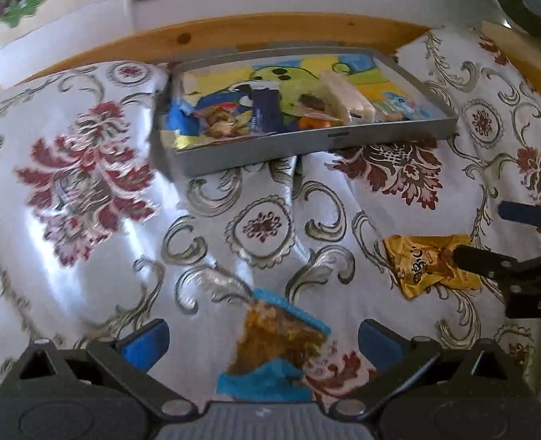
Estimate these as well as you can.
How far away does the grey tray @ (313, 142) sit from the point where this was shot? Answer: Approximately 30.7 cm.
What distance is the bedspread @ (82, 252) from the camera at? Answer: 23.0 cm or so.
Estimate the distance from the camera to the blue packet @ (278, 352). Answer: Maybe 21.0 cm.
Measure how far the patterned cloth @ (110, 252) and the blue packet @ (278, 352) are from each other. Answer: About 16.9 cm, straight-line.
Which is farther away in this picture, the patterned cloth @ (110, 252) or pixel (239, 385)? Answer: The patterned cloth @ (110, 252), by depth.
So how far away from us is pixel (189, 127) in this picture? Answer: It's 31.7 cm away.
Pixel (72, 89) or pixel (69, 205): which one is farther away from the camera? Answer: It's pixel (72, 89).
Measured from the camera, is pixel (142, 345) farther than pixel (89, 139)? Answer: no
